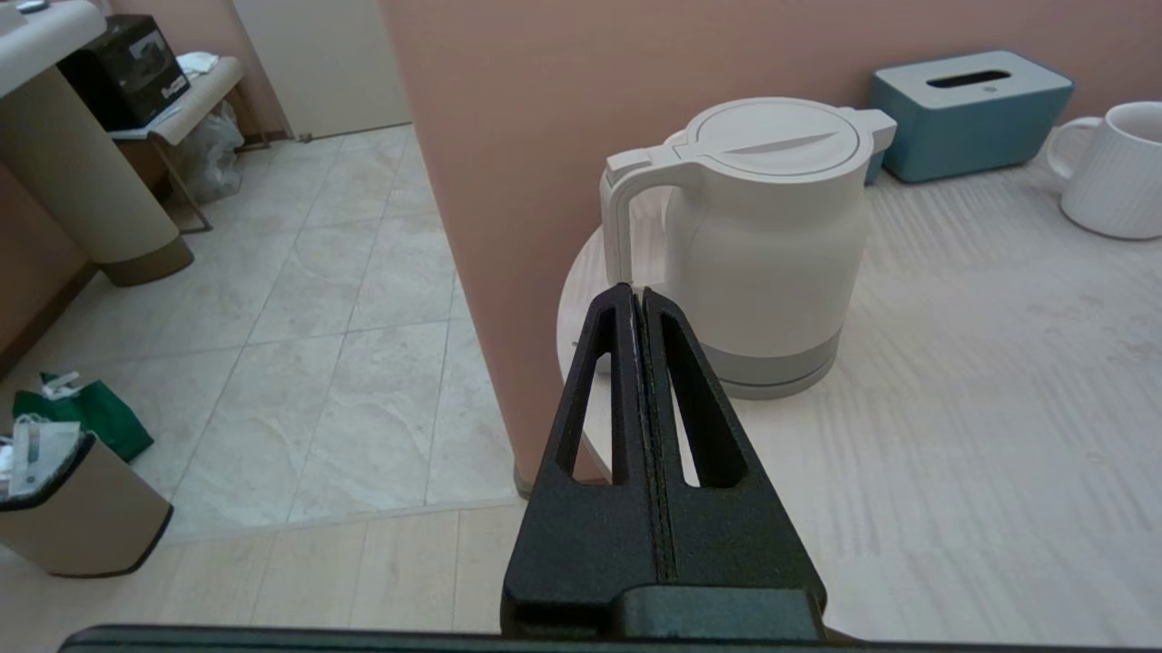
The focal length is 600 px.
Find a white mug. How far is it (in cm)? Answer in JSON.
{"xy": [1111, 200], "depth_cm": 54.8}
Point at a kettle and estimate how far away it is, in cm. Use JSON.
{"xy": [764, 169], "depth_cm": 35.6}
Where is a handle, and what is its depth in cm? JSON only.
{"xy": [1087, 123], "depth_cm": 56.4}
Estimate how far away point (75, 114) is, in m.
1.600
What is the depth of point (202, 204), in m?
2.238
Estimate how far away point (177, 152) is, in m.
2.105
